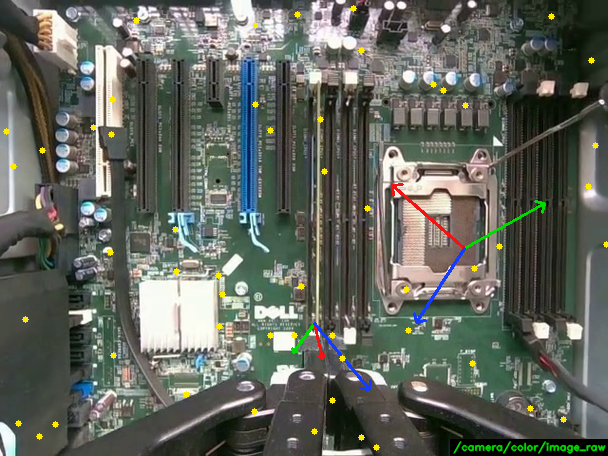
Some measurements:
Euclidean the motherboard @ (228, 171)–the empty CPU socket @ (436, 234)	13.3cm
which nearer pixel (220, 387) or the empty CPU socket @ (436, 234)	Pixel (220, 387)
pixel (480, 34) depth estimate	23.0cm
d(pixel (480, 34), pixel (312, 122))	11.9cm
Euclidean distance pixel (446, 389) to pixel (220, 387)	6.1cm
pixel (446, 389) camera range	10.1cm
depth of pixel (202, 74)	22.6cm
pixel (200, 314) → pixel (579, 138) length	26.2cm
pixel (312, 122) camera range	22.7cm
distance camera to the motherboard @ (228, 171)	22.7cm
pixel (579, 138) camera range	23.7cm
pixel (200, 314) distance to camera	22.1cm
